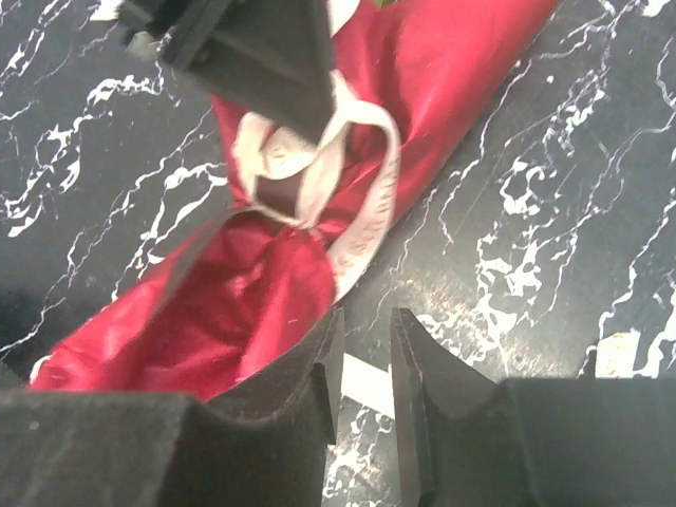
Q: What distance is there between pixel (x=512, y=224) and pixel (x=532, y=265), in mm? Return JSON.
A: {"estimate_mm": 32}
Q: Can you tell how far pixel (x=625, y=90) is from the camera, in mm? Return JSON.
A: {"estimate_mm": 319}
Q: Can you tell how far pixel (x=236, y=75) is from the camera, in mm? Return JSON.
A: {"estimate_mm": 200}
Q: At what distance from the camera does pixel (x=542, y=99) appear, in mm? Return JSON.
A: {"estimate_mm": 328}
Q: Estimate the camera's range to pixel (x=512, y=224). (Unit: mm) Return JSON.
A: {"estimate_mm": 312}
Q: I want to know how far pixel (x=428, y=174) is from the camera. (Unit: mm) Return JSON.
A: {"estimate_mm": 302}
Q: At what distance from the camera does pixel (x=532, y=265) appear, in mm? Return JSON.
A: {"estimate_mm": 303}
